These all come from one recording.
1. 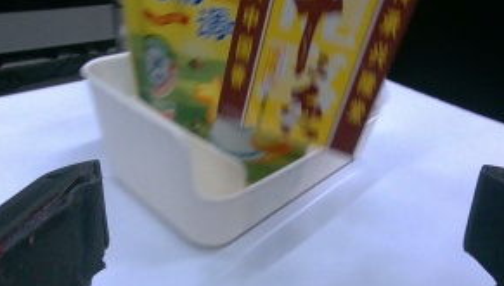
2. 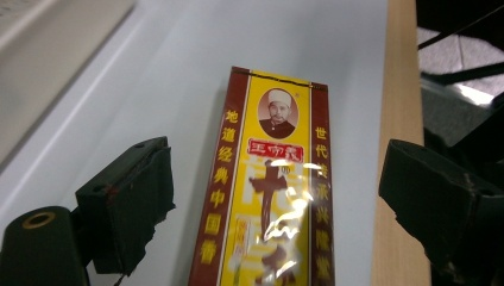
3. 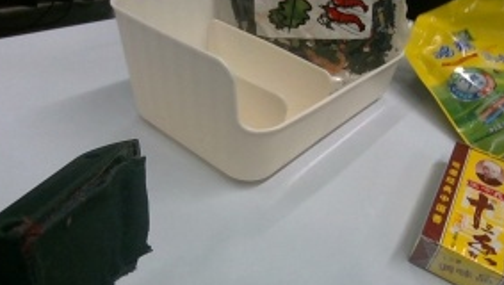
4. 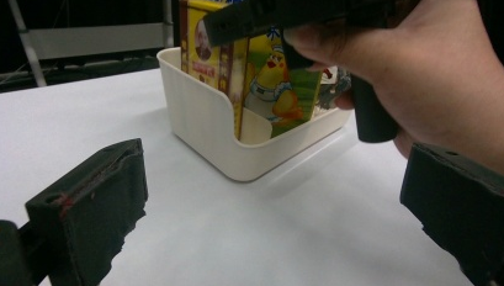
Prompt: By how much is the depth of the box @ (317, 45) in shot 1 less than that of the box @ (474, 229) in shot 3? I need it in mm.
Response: 74 mm.

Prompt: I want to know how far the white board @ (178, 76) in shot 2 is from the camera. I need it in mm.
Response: ~171 mm.

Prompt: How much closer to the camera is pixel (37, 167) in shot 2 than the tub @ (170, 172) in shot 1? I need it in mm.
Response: 93 mm.

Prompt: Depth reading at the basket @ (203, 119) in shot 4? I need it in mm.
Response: ~241 mm.

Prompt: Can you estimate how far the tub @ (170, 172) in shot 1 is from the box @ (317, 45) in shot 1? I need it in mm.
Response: ~122 mm.

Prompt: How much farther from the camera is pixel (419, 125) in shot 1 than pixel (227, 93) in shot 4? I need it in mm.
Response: 234 mm.

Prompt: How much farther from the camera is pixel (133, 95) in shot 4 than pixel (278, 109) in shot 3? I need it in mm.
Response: 132 mm.

